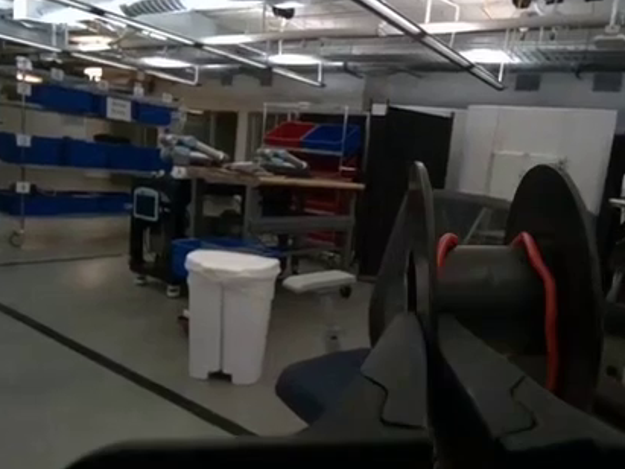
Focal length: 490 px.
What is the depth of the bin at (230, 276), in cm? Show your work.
Real span ≈ 37.7 cm
Edges: (190, 311), (268, 323)
Apparent span = √((268 - 190)² + (323 - 311)²) = 79 px
Distance = focal length × real span / apparent span = 490 × 37.7 / 79 = 233.8 cm
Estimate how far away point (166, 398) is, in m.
2.195
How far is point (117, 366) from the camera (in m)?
2.432
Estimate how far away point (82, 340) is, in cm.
266.1
